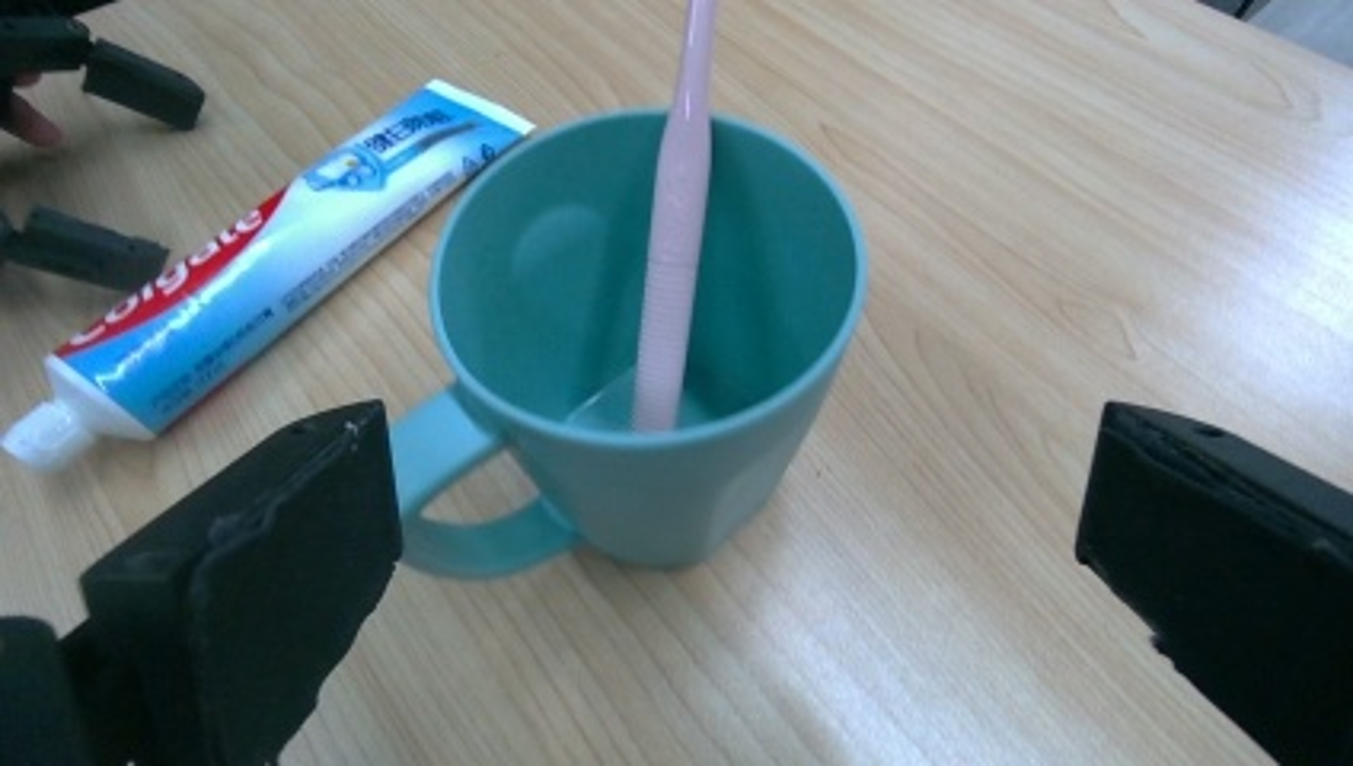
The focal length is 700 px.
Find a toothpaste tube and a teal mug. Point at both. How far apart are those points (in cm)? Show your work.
Toothpaste tube: pixel (138, 368), depth ≈ 21.4 cm
Teal mug: pixel (649, 496), depth ≈ 13.8 cm
Offset in the image plane ≈ 16.4 cm
Depth offset = 21.4 − 13.8 = 7.6 cm
Straight-line distance = √(offset in the image plane² + depth offset²) = √(16.4² + 7.6²) = 18.1 cm
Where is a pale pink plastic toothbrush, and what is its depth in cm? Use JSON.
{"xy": [684, 151], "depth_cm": 15.9}
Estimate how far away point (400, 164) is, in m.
0.27
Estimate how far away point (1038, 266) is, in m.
0.26
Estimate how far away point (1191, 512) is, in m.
0.07
